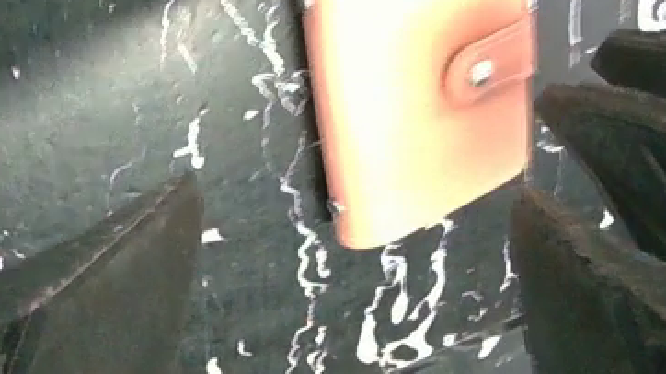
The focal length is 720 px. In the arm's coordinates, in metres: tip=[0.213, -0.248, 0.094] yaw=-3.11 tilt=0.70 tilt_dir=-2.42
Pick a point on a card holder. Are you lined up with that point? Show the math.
Card holder: at (420, 35)
Going straight down, the gripper lands at: (209, 72)
Offset right in the picture ≈ 0.061 m
Offset up in the picture ≈ 0.005 m
Picture right, in the arm's axes = (cos(yaw), sin(yaw)) = (cos(-3.11), sin(-3.11)) = (-1.000, -0.032)
Picture up, in the arm's axes = (-sin(yaw), cos(yaw)) = (0.032, -1.000)
Move = offset right * picture right + offset up * picture up = 0.061 * (-1.000, -0.032) + 0.005 * (0.032, -1.000) = (-0.061, -0.007) m
Target = tip + move = (0.213, -0.248) + (-0.061, -0.007) = (0.152, -0.255) m
Length of the move = sqrt((-0.061)^2 + (-0.007)^2) = 0.061 m
Lined up (within 0.02 m)? 0.061 >= 0.02, so no
